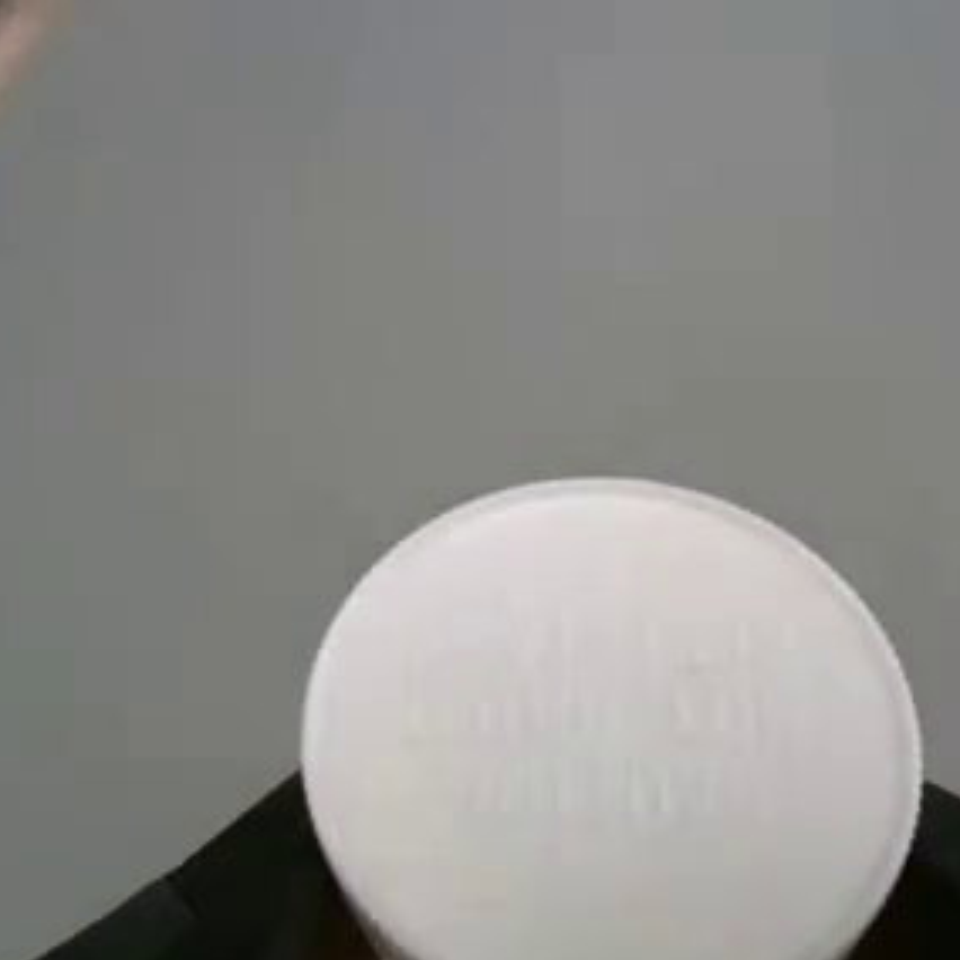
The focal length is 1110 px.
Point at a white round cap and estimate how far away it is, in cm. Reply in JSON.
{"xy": [616, 731], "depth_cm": 8.0}
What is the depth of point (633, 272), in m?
0.259
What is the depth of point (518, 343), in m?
0.254
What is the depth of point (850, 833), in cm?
7.6
